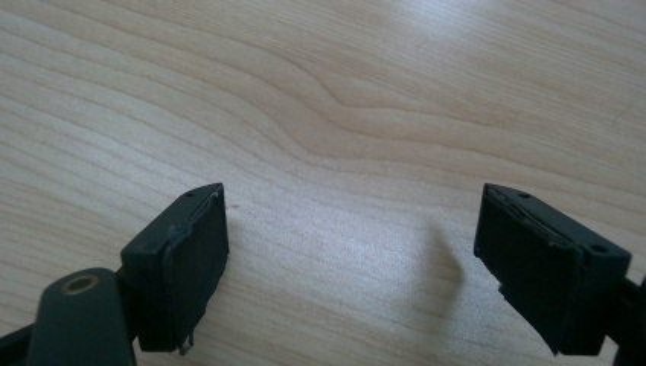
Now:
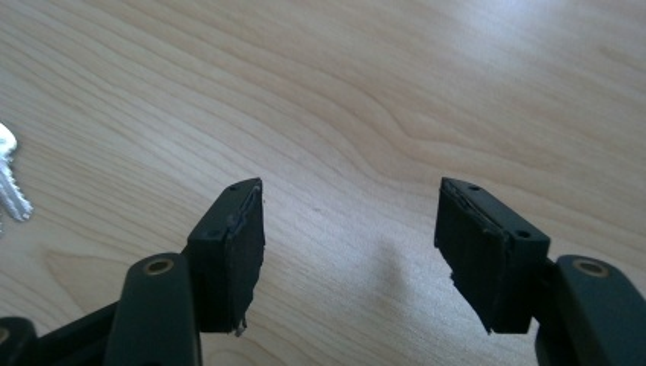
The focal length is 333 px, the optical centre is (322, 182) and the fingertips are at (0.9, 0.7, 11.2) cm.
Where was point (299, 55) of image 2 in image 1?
[203, 23]
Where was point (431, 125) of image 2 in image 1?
[368, 90]
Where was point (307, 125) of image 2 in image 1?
[216, 104]
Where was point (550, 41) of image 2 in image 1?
out of view
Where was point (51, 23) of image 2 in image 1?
out of view
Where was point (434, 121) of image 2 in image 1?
[371, 84]
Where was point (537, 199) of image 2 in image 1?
[495, 161]
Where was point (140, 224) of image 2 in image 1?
out of view
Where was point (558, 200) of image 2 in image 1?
[519, 160]
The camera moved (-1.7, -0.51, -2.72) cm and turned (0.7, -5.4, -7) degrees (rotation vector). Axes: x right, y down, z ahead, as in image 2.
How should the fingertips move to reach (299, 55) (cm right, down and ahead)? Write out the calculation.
Same point in image 1: (203, 23)
Lens distortion: small
With the camera's turn undone = (203, 23) rotated by (-0.7, 5.4, 7) degrees = (257, 21)
Disparity in x = 257 - 299 = -42 px
Pixels from centre = 257 - 322 = -65 px
Depth = (focal length * move right - pixels from centre * move ahead) / disparity = (333 * (-1.7) - (-65) * (-2.72)) / (-42) = (-566.1 - 176.8) / (-42) = -742.9 / (-42) = 17.7 cm
Right of the camera = (x - centre x) * depth / focal length = (299 - 322) * 17.7 / 333 = -1.2 cm
Down from the camera = (y - centre y) * depth / focal length = (55 - 182) * 17.7 / 333 = -6.8 cm
Offset = (right, down, depth) - fingertips = (-1.2, -6.8, 17.7) - (0.9, 0.7, 11.2) = (-2.1, -7.5, 6.5) cm
Between the fingers? no
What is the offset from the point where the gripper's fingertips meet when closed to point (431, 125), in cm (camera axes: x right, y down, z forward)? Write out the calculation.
Same point in image 1: (368, 90)
Lens distortion: small
With the camera's turn undone = (368, 90) rotated by (-0.7, 5.4, 7) degrees = (411, 101)
Disparity in y = 101 - 125 = -24 px
Pixels from centre = 101 - 182 = -81 px
Depth = (focal length * move down - pixels from centre * move ahead) / disparity = (333 * (-0.51) - (-81) * (-2.72)) / (-24) = (-169.83 - 220.32) / (-24) = -390.15 / (-24) = 16.3 cm
Right of the camera = (x - centre x) * depth / focal length = (431 - 322) * 16.3 / 333 = 5.3 cm
Down from the camera = (y - centre y) * depth / focal length = (125 - 182) * 16.3 / 333 = -2.8 cm
Offset = (right, down, depth) - fingertips = (5.3, -2.8, 16.3) - (0.9, 0.7, 11.2) = (4.4, -3.5, 5.1) cm
Between the fingers? no
